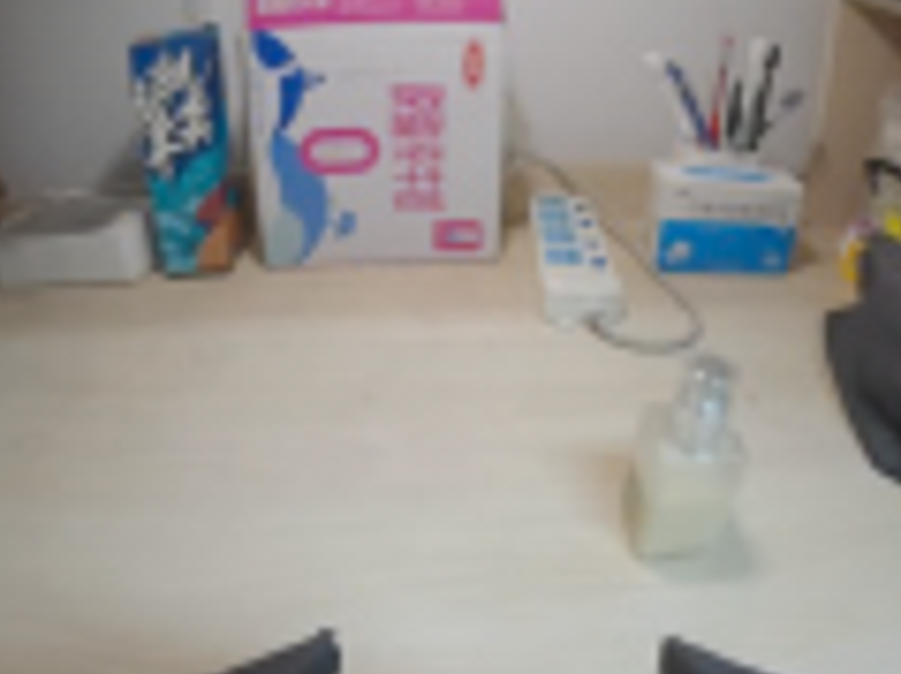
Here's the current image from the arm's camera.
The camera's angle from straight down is 57°.
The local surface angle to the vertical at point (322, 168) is 0°.
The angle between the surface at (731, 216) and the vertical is 1°.
